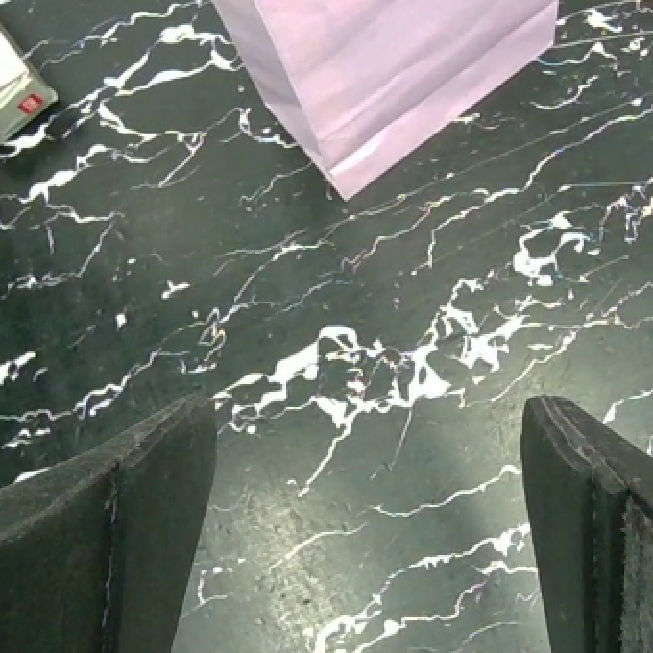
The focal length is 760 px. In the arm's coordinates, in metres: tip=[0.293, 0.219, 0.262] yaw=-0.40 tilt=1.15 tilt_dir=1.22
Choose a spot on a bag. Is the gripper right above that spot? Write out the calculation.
Bag: at (377, 14)
Going straight down, the gripper lands at: (434, 481)
Error right in the picture ≈ -0.010 m
Error up in the picture ≈ 0.161 m
Picture right, in the arm's axes = (cos(yaw), sin(yaw)) = (cos(-0.40), sin(-0.40)) = (0.921, -0.389)
Picture up, in the arm's axes = (-sin(yaw), cos(yaw)) = (0.389, 0.921)
Move = error right * picture right + error up * picture up = -0.010 * (0.921, -0.389) + 0.161 * (0.389, 0.921) = (0.053, 0.152) m
Target = tip + move = (0.293, 0.219) + (0.053, 0.152) = (0.346, 0.371) m
Length of the move = sqrt(0.053^2 + 0.152^2) = 0.161 m
Lined up (within 0.02 m)? 0.161 >= 0.02, so no
